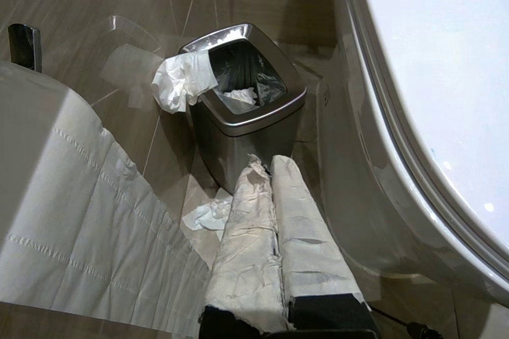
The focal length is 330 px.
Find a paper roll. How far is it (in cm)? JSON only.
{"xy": [13, 178], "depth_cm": 14.0}
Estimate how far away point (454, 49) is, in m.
0.377
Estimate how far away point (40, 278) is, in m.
0.151
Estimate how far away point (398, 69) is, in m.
0.366
